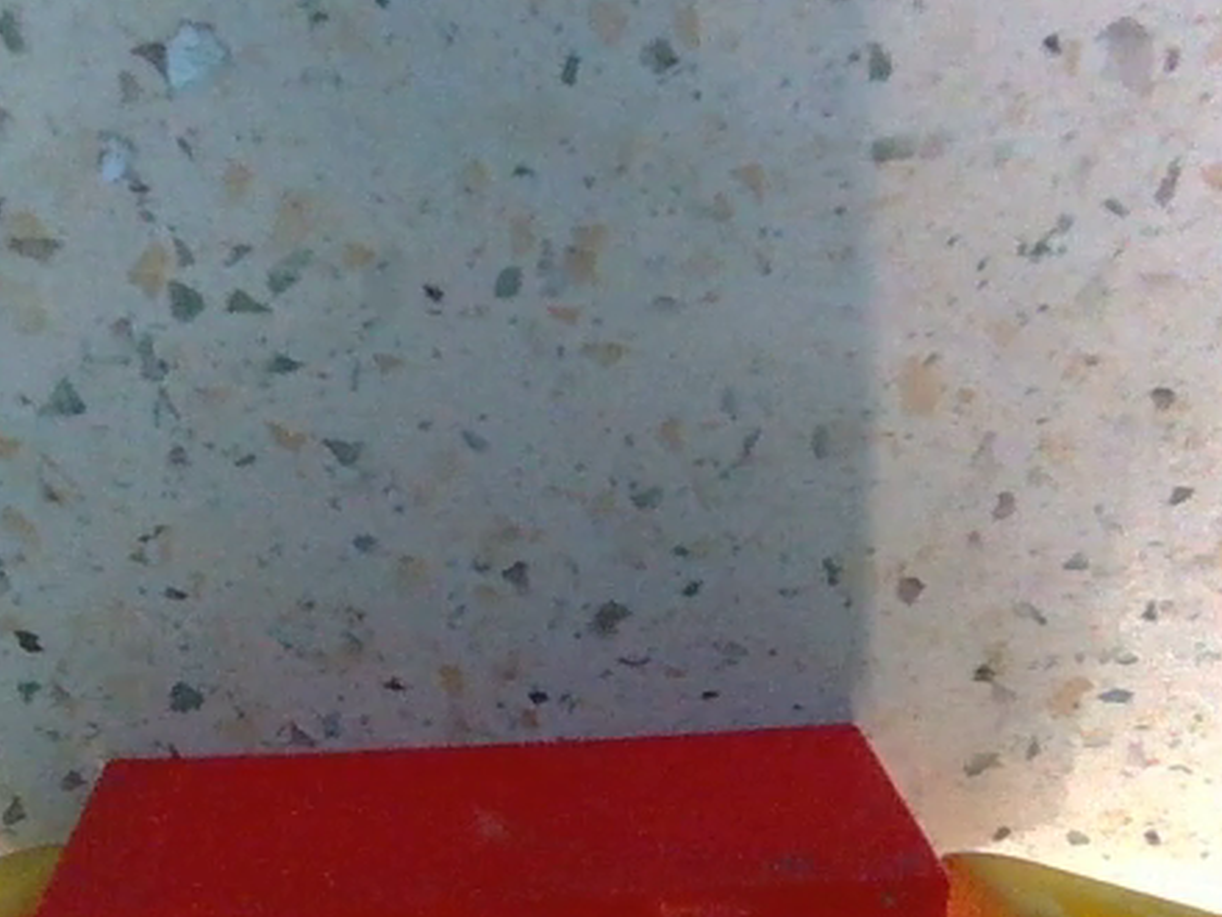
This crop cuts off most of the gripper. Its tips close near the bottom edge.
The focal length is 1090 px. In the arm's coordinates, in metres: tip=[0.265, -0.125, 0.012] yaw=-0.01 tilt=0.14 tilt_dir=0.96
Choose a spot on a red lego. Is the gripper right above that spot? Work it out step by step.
Red lego: pixel (487, 890)
Where the gripper would land: (517, 910)
Error right in the picture: about -0.003 m
Error up in the picture: about 0.015 m
Picture right, in the arm's axes = (cos(yaw), sin(yaw)) = (cos(-0.01), sin(-0.01)) = (1.000, -0.010)
Picture up, in the arm's axes = (-sin(yaw), cos(yaw)) = (0.010, 1.000)
Move = error right * picture right + error up * picture up = -0.003 * (1.000, -0.010) + 0.015 * (0.010, 1.000) = (-0.003, 0.015) m
New position = tip + move = (0.265, -0.125) + (-0.003, 0.015) = (0.262, -0.110) m
Length of the move = sqrt((-0.003)^2 + 0.015^2) = 0.015 m
Lined up (within 0.02 m)? 0.015 < 0.02, so yes
